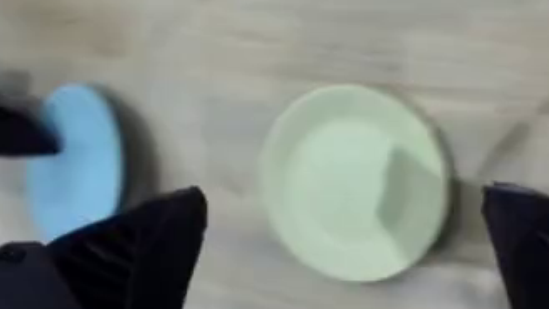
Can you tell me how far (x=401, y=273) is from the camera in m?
0.347

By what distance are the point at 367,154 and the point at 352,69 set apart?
5.0 centimetres

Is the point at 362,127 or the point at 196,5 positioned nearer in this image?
the point at 362,127

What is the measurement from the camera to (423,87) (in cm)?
33.2

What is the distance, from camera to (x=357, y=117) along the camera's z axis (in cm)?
34.5

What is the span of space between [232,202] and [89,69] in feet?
0.472

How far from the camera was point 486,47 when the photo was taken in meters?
0.314

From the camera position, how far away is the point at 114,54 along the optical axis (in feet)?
1.416

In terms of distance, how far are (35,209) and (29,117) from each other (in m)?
0.068

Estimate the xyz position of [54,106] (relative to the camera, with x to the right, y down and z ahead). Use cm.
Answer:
(-15.3, -3.4, 44.9)

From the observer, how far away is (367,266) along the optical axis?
348 millimetres

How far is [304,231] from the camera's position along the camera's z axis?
366 mm

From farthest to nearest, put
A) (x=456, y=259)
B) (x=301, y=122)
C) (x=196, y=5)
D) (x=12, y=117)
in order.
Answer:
(x=12, y=117) → (x=196, y=5) → (x=301, y=122) → (x=456, y=259)

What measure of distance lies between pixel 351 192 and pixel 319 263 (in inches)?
1.85

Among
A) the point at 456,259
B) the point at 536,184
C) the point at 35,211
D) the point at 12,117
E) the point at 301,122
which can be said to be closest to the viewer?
the point at 536,184

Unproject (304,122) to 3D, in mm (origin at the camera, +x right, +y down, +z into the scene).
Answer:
(18, -19, 362)

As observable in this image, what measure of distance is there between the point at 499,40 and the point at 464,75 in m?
0.026

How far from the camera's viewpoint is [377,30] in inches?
13.45

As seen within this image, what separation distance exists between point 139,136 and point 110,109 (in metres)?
0.028

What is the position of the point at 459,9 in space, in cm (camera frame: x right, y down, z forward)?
(9.9, -7.8, 31.9)

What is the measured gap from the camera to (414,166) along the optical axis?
1.084 ft

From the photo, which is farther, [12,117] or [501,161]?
[12,117]

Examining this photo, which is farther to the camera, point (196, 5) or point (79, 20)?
point (79, 20)
